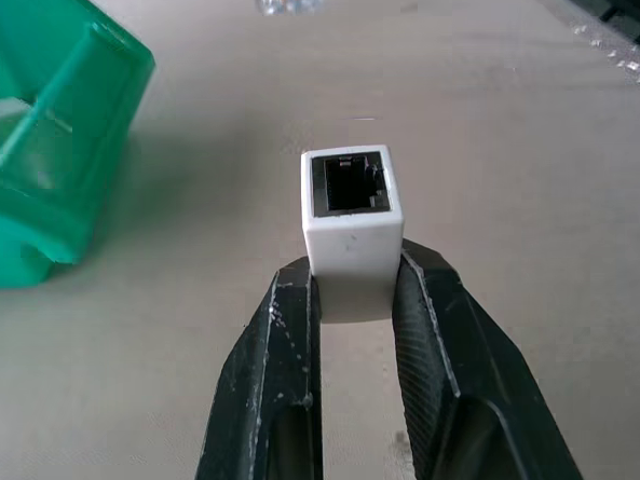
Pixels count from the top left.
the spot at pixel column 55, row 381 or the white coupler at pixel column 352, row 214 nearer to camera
white coupler at pixel column 352, row 214
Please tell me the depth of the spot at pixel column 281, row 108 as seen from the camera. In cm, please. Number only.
21.6
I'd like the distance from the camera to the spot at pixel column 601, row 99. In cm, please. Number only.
21.0
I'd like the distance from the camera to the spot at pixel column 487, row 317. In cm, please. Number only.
6.9
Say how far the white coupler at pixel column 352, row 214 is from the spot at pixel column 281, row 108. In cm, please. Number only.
15.7
